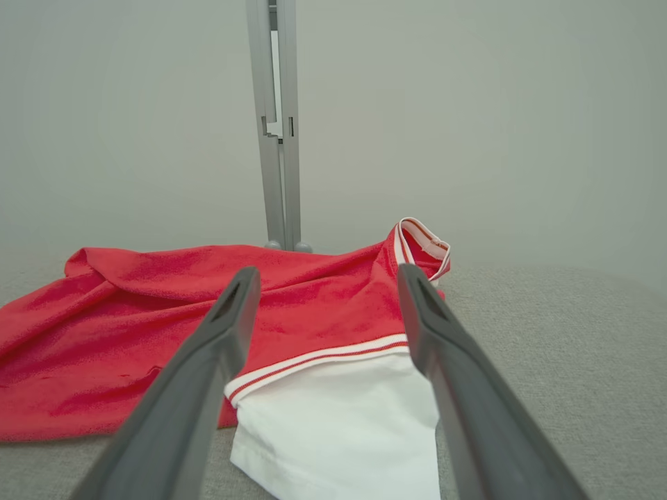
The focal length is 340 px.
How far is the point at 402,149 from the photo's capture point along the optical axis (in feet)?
2.133

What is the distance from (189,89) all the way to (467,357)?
2.289ft

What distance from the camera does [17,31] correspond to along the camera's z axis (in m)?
0.579

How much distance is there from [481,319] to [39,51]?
867 mm

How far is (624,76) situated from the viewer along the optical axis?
0.573m

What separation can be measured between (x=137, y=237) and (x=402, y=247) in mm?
679

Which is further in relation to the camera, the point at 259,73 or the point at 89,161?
the point at 89,161

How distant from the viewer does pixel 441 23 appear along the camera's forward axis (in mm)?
556

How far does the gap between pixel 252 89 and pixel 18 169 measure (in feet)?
1.883

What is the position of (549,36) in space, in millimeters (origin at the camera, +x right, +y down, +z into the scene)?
(349, -345, 555)

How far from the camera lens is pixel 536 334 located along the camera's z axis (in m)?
0.321

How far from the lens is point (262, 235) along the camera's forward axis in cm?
75.0

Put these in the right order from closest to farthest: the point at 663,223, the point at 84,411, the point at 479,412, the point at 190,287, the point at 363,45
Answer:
the point at 479,412 < the point at 84,411 < the point at 190,287 < the point at 363,45 < the point at 663,223

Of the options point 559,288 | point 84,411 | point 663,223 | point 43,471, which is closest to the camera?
point 43,471

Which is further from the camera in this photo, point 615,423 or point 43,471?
point 615,423

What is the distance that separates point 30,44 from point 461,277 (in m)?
0.853

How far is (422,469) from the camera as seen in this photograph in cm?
20.4

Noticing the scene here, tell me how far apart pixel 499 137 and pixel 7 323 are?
0.720 meters

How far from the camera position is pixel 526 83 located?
1.931 ft

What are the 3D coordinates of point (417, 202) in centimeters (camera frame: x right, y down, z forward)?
(16.7, -9.5, 69.5)

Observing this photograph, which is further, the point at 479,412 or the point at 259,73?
the point at 259,73

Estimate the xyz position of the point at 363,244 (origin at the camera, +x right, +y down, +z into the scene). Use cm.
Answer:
(6.3, -1.3, 74.4)

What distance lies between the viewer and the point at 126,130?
658 mm
